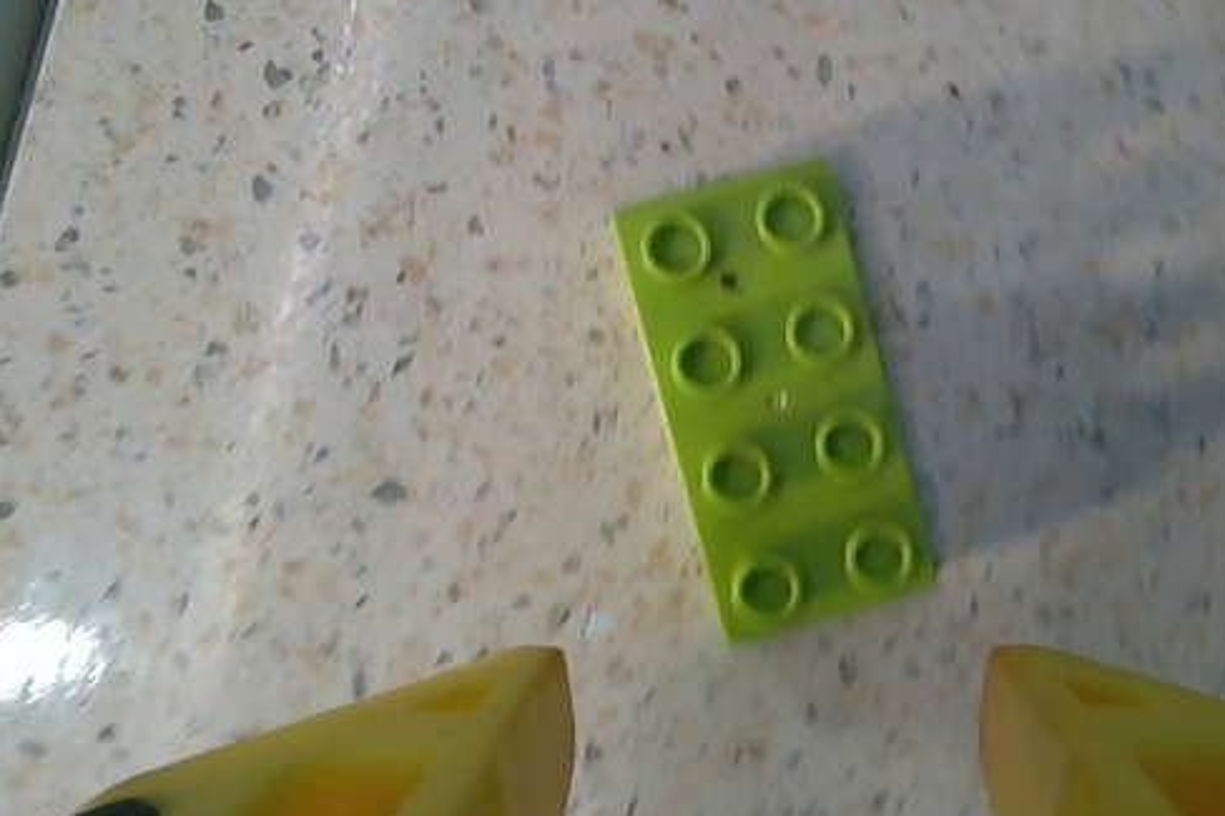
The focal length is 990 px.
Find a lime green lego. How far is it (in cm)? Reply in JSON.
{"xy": [744, 277], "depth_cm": 13.8}
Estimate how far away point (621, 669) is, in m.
0.145
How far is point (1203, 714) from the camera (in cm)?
7.4
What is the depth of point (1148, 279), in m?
0.152
